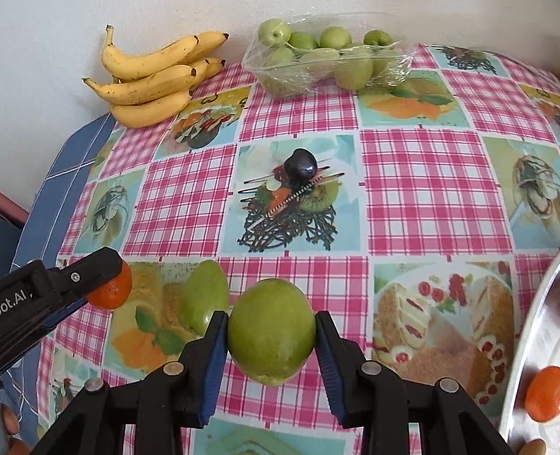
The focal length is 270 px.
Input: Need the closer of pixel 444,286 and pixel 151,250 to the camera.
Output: Pixel 444,286.
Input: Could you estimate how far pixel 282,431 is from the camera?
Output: Around 147 mm.
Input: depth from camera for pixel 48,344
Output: Around 244 mm.
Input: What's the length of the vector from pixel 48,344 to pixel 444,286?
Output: Around 466 mm.
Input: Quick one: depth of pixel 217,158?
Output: Around 275 mm.
